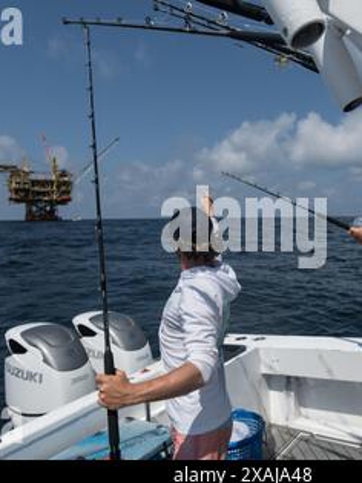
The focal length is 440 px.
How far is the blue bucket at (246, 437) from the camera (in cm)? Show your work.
Edges: (244, 409), (244, 460)
True span ~ 31.1 cm
Span in pixels = 460 - 409 = 51 px
Distance from the camera = focal length * true span / span in pixels = 440 * 31.1 / 51 = 268.3 cm
